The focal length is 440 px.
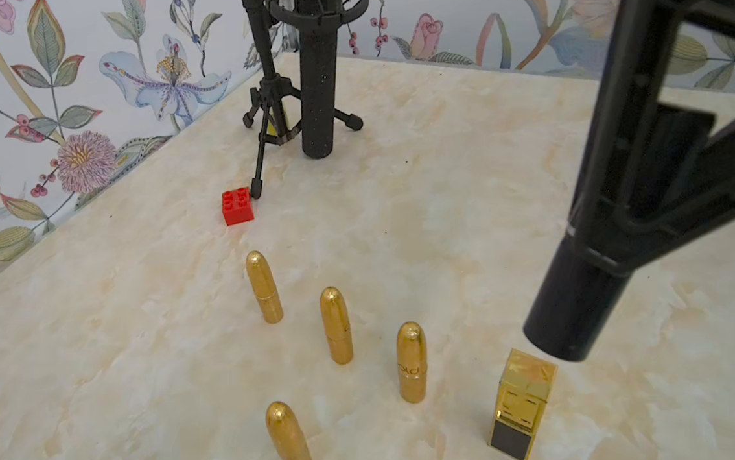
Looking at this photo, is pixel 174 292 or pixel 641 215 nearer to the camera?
pixel 641 215

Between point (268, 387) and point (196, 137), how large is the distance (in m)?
0.414

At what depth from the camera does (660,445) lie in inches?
11.82

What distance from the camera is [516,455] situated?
291mm

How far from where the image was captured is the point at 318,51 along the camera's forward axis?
0.450m

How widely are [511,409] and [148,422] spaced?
26.2cm

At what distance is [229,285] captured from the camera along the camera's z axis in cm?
41.2

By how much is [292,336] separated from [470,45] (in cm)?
54.7

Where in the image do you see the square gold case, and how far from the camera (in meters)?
(520, 405), 0.257 meters

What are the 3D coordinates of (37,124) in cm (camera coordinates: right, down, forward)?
(-41.8, -12.7, 48.4)

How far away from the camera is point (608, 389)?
1.068 ft

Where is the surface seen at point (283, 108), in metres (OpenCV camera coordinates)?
(-0.108, -0.141, 0.536)

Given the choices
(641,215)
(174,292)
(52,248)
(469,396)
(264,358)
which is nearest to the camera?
(641,215)

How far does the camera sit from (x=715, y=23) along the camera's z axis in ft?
0.326

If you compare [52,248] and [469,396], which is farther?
[52,248]

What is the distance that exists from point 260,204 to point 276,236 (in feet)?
0.194

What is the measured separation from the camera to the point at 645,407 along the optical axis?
317 mm

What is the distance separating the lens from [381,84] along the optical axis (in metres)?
0.659
